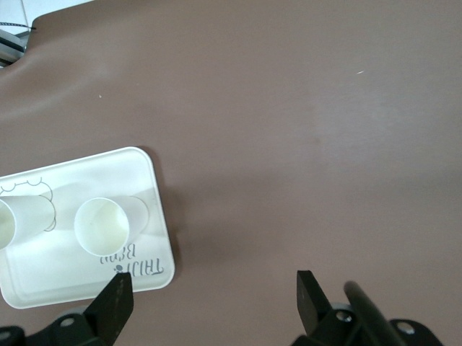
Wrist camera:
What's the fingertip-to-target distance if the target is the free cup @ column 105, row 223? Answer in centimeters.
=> about 29.6cm
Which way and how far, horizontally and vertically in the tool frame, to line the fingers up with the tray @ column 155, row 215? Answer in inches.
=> left by 4.1in; down by 1.3in
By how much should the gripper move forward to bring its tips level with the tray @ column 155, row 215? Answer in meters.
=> about 0.260m
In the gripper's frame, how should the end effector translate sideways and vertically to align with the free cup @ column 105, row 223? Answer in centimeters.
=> left by 17.2cm; down by 4.0cm
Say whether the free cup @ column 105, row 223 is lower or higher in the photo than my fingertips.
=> higher
